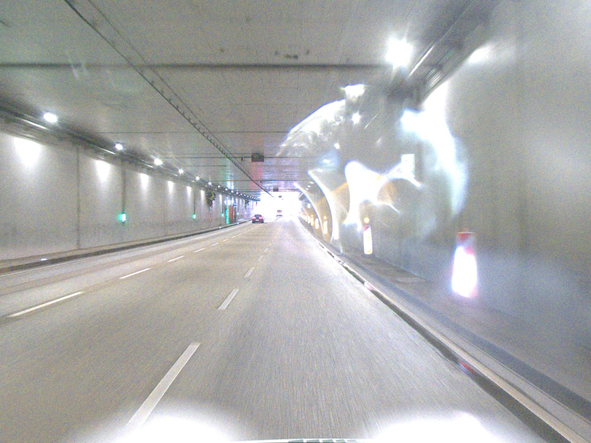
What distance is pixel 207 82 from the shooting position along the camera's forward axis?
54.1ft

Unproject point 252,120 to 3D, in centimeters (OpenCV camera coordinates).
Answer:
(-166, -372, 2306)

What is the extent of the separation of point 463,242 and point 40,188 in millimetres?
17248

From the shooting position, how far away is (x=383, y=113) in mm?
18788

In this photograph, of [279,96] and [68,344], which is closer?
[68,344]

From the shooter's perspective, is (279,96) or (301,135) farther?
(301,135)

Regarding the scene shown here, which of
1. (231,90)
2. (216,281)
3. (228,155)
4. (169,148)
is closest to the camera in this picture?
(216,281)

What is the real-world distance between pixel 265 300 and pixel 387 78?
7.60 m

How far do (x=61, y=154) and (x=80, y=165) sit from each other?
2213 mm

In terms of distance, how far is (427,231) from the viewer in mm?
14488

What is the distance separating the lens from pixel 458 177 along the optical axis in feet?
38.6

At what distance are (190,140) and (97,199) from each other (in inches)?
204

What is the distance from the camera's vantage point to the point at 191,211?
55.6 meters

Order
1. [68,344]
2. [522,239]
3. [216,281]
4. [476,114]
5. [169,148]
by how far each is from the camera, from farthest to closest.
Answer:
[169,148] → [216,281] → [476,114] → [522,239] → [68,344]

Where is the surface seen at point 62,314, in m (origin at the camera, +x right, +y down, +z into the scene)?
(-3.78, 1.45, 9.76)

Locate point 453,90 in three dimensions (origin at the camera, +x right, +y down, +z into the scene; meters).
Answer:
(3.20, -2.53, 12.07)

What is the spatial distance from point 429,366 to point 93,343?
4114mm

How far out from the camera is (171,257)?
24.2m

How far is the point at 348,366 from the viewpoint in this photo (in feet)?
21.1

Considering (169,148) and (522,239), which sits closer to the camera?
(522,239)

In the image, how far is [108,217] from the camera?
30343 mm

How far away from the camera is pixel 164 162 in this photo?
4061cm

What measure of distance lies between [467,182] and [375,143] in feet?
39.4
